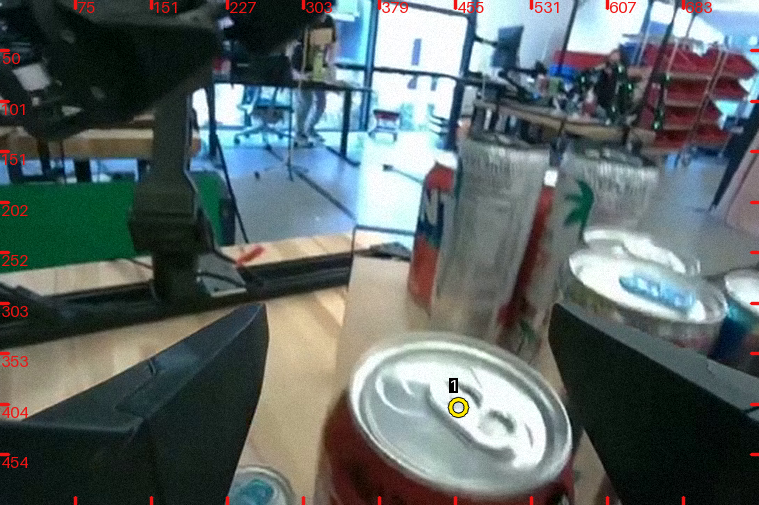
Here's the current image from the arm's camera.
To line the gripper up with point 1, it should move 10 millimeters to the right and 21 millimeters down.
